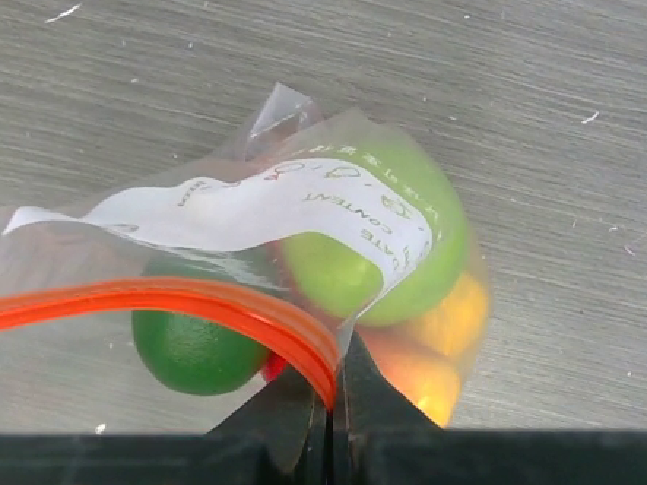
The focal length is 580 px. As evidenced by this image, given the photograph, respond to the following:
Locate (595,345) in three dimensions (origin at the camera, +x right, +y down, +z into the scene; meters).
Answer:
(0.178, 0.067, 0.365)

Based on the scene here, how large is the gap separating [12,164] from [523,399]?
14.36 inches

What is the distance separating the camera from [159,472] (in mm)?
33

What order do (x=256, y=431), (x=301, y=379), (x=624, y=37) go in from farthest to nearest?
(x=624, y=37)
(x=301, y=379)
(x=256, y=431)

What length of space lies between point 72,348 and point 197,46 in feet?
0.693

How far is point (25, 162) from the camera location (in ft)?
1.227

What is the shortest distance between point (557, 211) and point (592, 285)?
0.176 ft

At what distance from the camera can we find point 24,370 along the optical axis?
0.377 metres

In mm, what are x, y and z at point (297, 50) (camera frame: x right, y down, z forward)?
(-16, -121, 368)

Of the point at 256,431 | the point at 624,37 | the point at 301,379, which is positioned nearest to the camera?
the point at 256,431

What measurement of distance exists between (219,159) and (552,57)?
221 millimetres

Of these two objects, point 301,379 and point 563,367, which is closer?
point 301,379

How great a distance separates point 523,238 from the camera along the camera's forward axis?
1.200 feet

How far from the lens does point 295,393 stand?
0.097 meters

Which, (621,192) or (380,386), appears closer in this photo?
(380,386)

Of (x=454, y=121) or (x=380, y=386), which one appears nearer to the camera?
(x=380, y=386)

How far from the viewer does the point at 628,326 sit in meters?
0.365

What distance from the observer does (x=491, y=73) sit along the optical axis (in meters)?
0.364

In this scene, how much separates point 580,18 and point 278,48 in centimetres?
19.2

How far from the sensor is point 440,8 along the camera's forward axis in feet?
1.196

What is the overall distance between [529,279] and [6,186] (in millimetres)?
342

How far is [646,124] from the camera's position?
36.2 centimetres

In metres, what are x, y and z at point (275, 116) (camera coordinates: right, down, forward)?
(-0.030, -0.080, 0.369)
